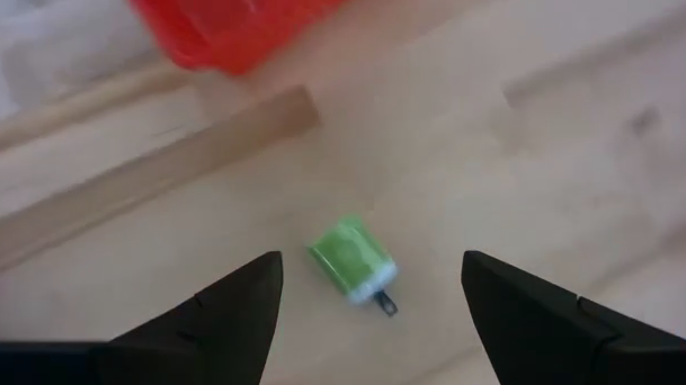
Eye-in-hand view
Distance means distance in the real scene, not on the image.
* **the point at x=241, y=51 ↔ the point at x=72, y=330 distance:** 159 millimeters
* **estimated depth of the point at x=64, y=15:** 182 millimeters
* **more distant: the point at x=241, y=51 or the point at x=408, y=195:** The point at x=408, y=195
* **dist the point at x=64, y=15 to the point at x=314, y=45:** 126 millimeters
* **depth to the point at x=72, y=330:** 177 millimeters
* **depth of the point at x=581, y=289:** 197 millimeters
